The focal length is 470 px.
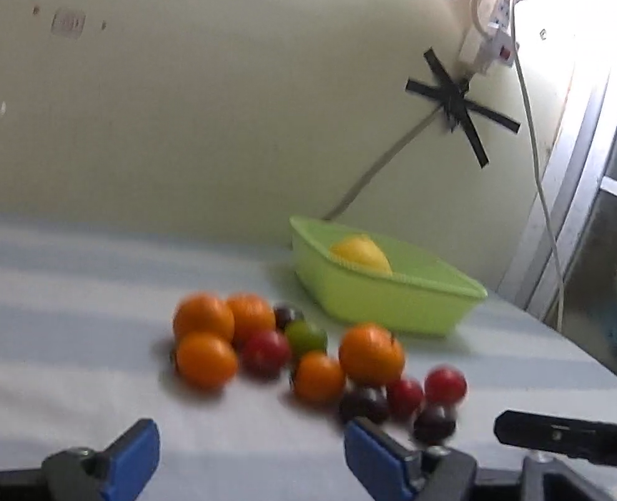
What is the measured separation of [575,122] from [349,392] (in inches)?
27.70

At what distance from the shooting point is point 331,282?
0.383m

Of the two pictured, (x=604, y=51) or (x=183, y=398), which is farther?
(x=604, y=51)

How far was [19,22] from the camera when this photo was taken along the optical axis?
0.376 metres

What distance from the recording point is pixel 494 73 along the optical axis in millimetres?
633

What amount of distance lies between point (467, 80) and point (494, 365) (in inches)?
16.09

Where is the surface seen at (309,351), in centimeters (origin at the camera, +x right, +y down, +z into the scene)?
(0.1, 6.5, 29.5)

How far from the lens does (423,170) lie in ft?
2.119

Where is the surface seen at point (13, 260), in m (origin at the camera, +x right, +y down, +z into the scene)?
(-0.236, 0.001, 0.323)

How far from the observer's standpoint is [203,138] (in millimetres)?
511

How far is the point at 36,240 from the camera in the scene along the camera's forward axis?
1.234ft

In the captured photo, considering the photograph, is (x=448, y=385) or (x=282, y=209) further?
(x=282, y=209)

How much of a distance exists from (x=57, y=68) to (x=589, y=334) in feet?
2.805

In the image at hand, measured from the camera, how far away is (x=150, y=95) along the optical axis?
1.537 ft

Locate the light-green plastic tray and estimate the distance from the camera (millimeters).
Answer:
(398, 300), 383 millimeters

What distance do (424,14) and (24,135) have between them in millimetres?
511

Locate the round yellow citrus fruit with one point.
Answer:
(362,254)

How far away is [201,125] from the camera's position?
504 mm

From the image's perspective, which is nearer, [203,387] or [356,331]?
[203,387]
